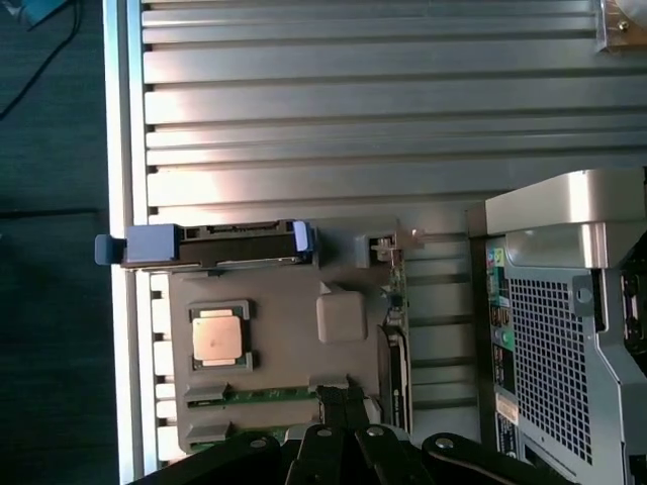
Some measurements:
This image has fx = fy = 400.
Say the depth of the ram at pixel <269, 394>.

14.0 inches.

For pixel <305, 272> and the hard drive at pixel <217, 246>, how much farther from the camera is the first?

5.8 inches.

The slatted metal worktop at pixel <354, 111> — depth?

15.3 inches.

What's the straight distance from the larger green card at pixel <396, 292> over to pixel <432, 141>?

6.6 inches.

